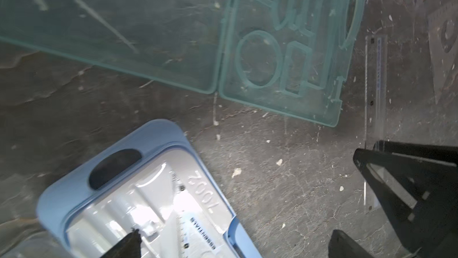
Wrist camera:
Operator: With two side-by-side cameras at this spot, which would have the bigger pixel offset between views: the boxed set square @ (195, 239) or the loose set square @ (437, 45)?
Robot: the boxed set square
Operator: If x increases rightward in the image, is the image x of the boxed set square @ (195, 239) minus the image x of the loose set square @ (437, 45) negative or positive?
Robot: negative
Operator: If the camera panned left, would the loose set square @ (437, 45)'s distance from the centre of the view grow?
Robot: yes
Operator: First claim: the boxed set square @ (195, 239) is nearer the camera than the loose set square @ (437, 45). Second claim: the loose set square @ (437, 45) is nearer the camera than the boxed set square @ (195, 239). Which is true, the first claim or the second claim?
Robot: the first claim
